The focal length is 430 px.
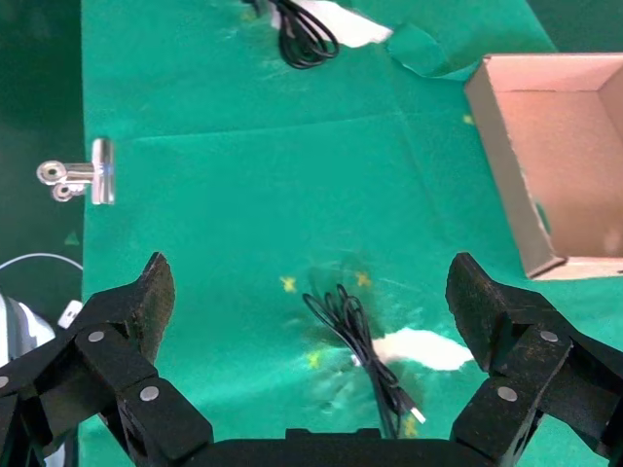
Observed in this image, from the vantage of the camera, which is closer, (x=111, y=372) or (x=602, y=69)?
(x=111, y=372)

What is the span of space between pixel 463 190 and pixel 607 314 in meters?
0.17

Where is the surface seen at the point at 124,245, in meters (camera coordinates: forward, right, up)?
(0.361, -0.165, -0.011)

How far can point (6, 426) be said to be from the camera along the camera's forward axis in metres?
0.07

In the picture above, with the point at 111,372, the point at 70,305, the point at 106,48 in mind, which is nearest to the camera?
the point at 111,372

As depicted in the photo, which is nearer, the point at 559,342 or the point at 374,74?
the point at 559,342

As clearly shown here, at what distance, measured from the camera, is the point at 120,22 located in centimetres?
47.7

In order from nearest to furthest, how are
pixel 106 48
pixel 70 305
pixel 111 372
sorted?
1. pixel 111 372
2. pixel 70 305
3. pixel 106 48

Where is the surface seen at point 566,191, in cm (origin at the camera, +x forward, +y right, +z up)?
(46.8, 26.8, 4.5)

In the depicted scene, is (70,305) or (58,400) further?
(70,305)

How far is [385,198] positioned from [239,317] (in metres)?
0.19

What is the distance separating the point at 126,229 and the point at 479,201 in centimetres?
34.5

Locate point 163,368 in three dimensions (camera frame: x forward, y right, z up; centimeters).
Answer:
(32.3, -11.6, -10.6)

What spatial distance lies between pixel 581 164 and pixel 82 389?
539mm

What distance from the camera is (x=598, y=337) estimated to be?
40.2 centimetres

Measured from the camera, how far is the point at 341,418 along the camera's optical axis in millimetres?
331

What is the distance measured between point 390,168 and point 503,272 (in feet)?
0.48

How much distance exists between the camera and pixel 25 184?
1.224 feet

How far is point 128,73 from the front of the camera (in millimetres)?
444

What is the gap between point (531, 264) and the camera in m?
0.41

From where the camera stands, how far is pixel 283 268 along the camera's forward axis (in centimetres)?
37.7

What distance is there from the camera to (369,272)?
389 millimetres

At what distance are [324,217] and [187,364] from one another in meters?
0.18
